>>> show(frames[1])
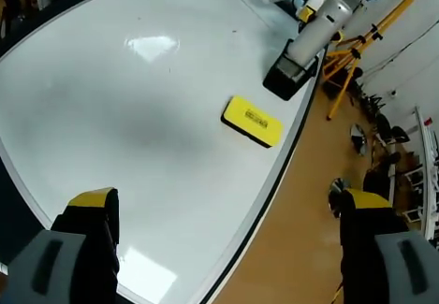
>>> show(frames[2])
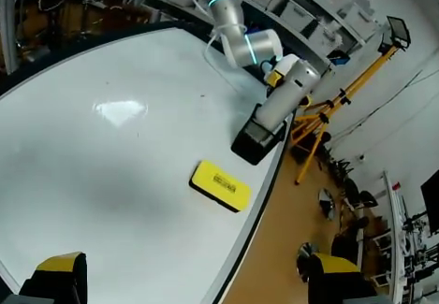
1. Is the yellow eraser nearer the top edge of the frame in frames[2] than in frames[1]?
no
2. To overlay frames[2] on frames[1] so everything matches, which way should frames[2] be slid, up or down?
up
